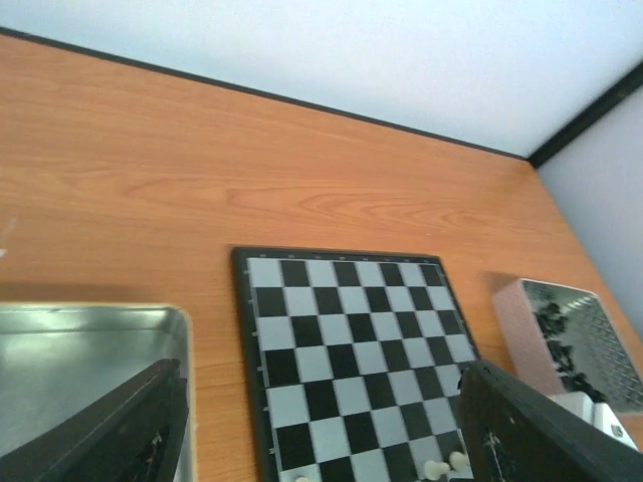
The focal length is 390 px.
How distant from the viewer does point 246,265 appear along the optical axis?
394 mm

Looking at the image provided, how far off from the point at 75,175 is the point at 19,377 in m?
0.194

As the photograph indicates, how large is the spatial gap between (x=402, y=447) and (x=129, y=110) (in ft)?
1.513

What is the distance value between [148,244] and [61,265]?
7.3cm

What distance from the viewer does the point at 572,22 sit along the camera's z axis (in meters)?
0.618

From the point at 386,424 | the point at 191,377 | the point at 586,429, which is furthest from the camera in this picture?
the point at 386,424

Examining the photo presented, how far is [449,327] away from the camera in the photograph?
1.522ft

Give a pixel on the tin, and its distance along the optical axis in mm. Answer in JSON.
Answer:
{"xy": [79, 362], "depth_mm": 297}

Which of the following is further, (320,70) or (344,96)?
(344,96)

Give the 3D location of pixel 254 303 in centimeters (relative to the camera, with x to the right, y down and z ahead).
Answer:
(-6.0, 5.8, 37.4)

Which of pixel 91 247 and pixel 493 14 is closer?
pixel 91 247

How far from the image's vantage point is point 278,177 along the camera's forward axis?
50.1 cm

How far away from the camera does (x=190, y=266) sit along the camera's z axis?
1.255ft

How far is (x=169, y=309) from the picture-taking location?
29.9 cm

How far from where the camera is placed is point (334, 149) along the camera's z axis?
58.3cm

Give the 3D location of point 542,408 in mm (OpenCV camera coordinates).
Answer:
(39, 29, 67)

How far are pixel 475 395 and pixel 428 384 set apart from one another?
346 mm

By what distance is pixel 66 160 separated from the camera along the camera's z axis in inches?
15.17
